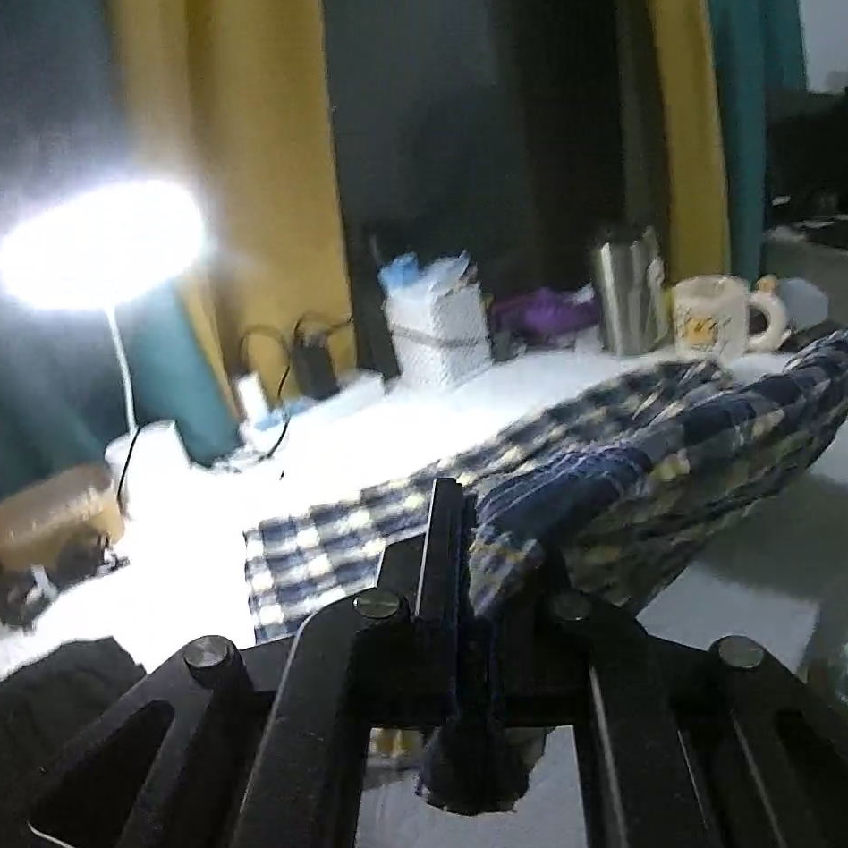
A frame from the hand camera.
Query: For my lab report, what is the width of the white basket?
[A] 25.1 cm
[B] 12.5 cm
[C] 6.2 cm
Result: B
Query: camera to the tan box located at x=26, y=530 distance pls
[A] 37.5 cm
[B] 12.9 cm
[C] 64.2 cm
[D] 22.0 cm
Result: A
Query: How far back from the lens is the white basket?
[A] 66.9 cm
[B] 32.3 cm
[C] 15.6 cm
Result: A
